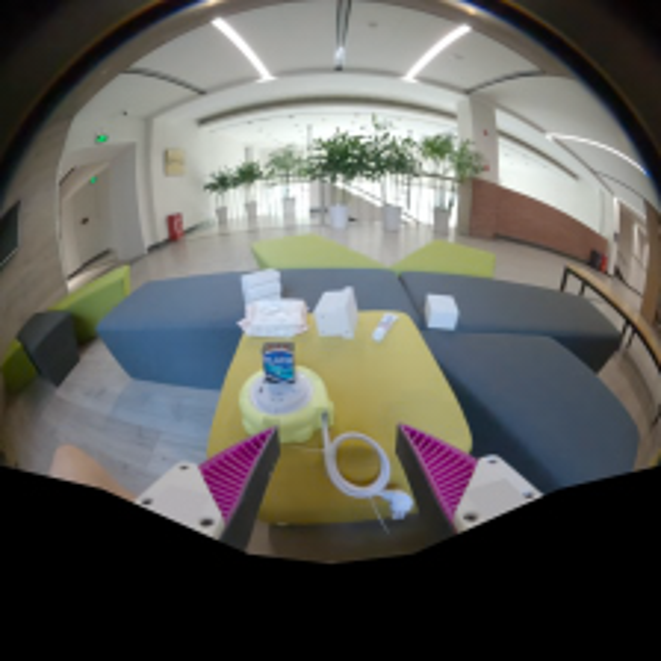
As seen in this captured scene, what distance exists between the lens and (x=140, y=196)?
3.442m

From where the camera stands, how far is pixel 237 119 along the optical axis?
14.963 ft

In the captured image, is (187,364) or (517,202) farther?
(517,202)

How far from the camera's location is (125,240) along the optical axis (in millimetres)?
3794

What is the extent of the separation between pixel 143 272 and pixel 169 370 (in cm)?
328.0

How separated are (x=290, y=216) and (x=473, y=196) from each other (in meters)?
4.172

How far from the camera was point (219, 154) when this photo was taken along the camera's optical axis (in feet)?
18.386

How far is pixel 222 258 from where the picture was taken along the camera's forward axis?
3200 mm

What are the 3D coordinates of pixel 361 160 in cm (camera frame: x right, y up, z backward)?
(52.2, 288.9, -371.1)

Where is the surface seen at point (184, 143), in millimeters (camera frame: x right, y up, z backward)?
(-3497, 4453, -4083)

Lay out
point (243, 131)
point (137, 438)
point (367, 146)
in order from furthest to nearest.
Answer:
1. point (243, 131)
2. point (367, 146)
3. point (137, 438)

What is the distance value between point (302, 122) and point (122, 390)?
7346mm

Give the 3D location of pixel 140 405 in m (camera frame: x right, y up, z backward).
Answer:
(-0.874, -0.348, -0.898)

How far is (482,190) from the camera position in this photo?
4.253 m

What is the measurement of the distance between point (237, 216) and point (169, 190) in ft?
6.668

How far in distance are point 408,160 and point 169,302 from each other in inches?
181.50

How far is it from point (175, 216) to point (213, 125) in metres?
2.926

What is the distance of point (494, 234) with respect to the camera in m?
4.771

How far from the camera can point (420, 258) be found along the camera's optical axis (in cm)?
129.4

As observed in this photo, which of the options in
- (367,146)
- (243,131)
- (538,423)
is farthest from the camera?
(243,131)

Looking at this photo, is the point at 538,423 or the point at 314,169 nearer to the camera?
the point at 538,423

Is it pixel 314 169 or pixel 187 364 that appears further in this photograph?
pixel 314 169

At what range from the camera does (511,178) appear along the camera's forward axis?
4653mm
